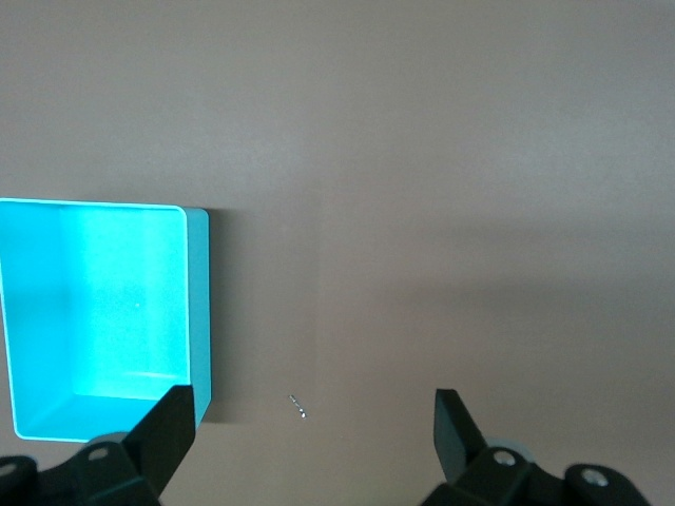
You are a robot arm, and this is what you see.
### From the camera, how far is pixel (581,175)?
roughly 55.7 centimetres

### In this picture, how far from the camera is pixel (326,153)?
roughly 56.5 centimetres

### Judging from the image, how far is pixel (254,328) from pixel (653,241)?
roughly 58.5 centimetres

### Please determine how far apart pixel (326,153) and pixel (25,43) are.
roughly 43.6 centimetres

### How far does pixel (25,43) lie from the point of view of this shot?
roughly 55.5 centimetres

